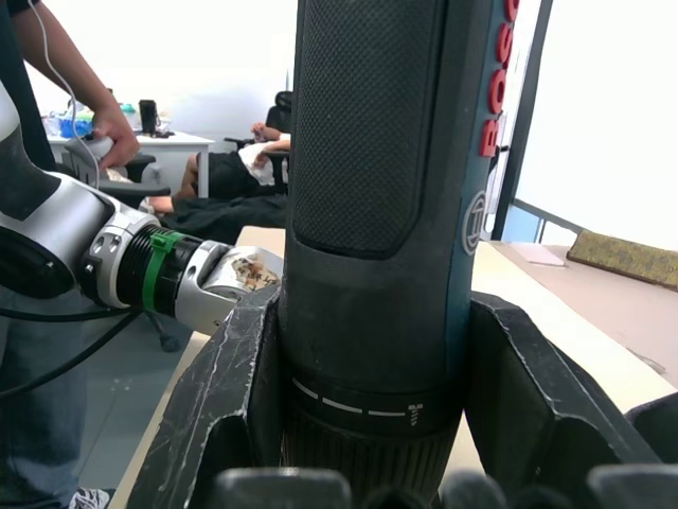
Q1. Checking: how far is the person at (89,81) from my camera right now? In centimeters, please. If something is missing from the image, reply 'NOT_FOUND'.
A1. ~70.5 cm

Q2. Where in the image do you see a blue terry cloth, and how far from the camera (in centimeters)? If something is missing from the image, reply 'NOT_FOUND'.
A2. NOT_FOUND

